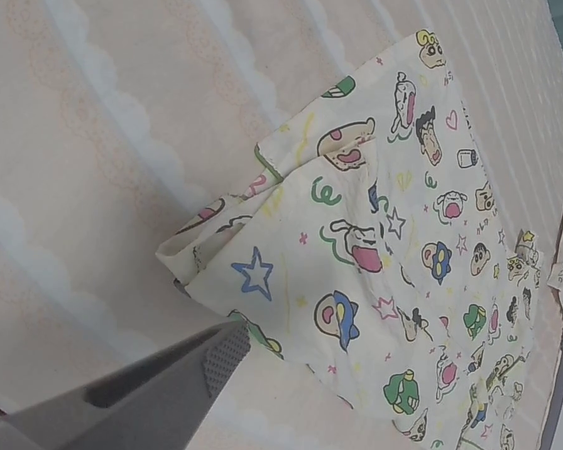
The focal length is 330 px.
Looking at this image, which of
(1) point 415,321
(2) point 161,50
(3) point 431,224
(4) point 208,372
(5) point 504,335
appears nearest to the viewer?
(4) point 208,372

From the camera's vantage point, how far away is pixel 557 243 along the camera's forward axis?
613 millimetres

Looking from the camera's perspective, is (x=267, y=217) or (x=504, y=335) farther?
(x=504, y=335)

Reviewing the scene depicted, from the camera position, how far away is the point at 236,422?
20.0 cm

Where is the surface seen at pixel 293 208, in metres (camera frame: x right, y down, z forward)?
(0.007, -0.010, 0.194)

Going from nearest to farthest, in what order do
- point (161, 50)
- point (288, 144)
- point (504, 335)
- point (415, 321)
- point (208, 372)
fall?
point (208, 372) → point (161, 50) → point (288, 144) → point (415, 321) → point (504, 335)

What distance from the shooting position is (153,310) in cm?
17.4

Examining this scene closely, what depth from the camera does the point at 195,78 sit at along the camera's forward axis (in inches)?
6.98

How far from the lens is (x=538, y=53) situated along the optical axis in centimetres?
57.0

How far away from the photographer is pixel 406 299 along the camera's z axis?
0.264 meters

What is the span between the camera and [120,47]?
15.4 centimetres

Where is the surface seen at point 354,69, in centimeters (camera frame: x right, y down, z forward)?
(5.3, -12.4, 23.9)

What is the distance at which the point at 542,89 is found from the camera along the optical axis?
1.863ft

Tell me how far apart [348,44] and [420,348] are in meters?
0.277

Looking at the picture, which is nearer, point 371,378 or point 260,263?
point 260,263

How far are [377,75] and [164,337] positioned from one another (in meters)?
0.237

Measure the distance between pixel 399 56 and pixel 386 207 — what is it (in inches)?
5.55

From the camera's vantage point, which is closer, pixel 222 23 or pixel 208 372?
pixel 208 372

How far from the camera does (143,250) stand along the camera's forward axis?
17.1cm

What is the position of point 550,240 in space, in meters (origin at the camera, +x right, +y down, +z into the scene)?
(0.597, 0.060, 0.576)

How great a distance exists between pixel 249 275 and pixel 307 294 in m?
0.045

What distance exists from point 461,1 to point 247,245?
1.434 ft

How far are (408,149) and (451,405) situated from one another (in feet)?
0.966
